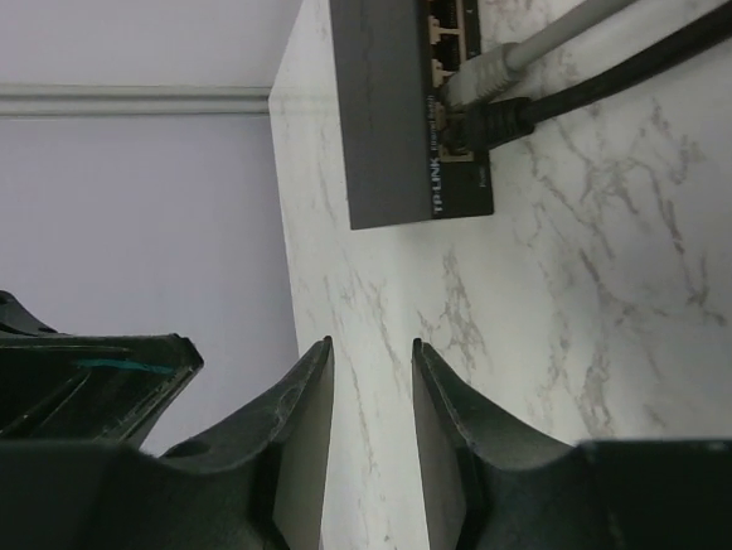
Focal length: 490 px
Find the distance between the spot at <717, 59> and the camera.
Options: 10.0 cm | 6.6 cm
10.0 cm
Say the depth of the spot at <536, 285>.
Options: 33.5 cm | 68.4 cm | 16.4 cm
16.4 cm
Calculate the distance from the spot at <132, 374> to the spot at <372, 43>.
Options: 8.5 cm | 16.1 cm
16.1 cm
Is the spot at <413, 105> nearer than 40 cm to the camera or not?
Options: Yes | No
Yes
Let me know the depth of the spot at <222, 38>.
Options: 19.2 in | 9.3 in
19.2 in
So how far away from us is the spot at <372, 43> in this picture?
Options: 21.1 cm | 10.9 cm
21.1 cm
